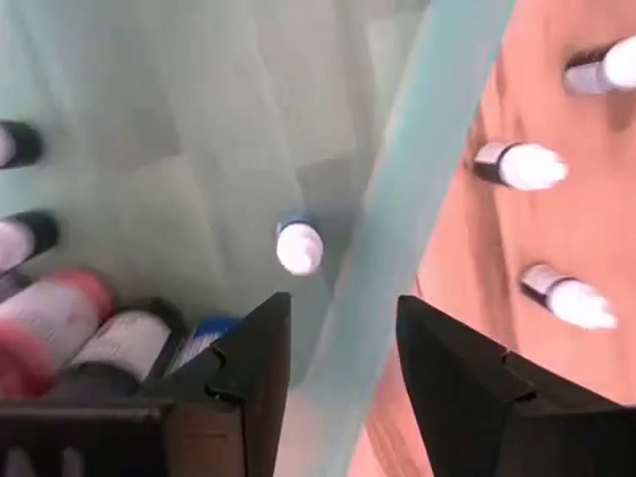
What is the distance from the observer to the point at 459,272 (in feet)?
0.684

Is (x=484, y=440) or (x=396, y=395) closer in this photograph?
(x=484, y=440)

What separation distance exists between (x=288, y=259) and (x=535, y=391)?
10.7cm

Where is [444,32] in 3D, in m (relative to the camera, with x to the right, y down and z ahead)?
(0.054, -0.088, 0.185)

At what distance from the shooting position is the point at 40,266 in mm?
191

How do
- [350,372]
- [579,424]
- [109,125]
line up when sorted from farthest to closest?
[350,372] → [109,125] → [579,424]

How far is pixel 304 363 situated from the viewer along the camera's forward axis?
212 mm

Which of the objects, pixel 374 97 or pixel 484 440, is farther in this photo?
pixel 374 97

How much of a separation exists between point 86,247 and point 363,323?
0.134 m

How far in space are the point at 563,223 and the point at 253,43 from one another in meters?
0.166

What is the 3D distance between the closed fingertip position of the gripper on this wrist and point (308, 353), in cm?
10.9

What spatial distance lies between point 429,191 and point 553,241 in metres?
0.068

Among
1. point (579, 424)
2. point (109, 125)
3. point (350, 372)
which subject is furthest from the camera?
point (350, 372)

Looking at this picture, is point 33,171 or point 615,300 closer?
point 33,171

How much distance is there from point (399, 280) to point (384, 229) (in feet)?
0.086

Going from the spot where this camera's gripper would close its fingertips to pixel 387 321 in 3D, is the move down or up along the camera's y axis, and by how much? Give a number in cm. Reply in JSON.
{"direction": "down", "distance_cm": 2.1}

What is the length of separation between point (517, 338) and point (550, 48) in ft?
0.453

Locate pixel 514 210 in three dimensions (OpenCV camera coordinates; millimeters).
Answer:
(93, -13, 204)

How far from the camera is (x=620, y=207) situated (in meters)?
0.208

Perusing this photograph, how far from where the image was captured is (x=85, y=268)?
194mm

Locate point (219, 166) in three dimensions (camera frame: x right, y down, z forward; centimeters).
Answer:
(-4.4, -3.2, 18.9)

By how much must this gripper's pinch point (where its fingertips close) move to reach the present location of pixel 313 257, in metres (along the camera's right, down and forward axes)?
(-0.011, -0.013, 0.048)

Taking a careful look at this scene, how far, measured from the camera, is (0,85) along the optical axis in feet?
0.575

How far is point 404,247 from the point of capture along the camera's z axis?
8.02 inches

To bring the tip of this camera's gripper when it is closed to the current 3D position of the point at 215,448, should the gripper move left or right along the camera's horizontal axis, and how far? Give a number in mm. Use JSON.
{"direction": "left", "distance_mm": 19}

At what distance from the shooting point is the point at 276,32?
0.589 ft

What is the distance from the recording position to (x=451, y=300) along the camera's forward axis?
0.211 meters
